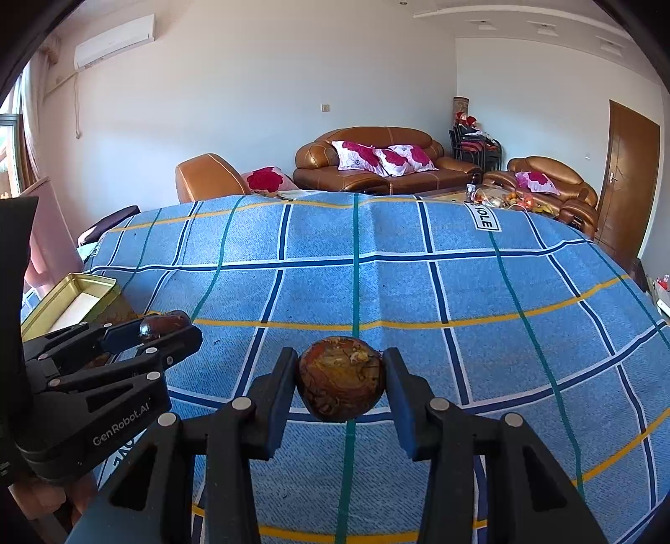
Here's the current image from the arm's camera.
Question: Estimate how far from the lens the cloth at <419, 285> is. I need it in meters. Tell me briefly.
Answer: 0.232 meters.

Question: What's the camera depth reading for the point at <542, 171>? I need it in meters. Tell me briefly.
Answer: Close to 2.197 meters.

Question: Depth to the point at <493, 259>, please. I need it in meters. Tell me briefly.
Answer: Around 0.235 meters.

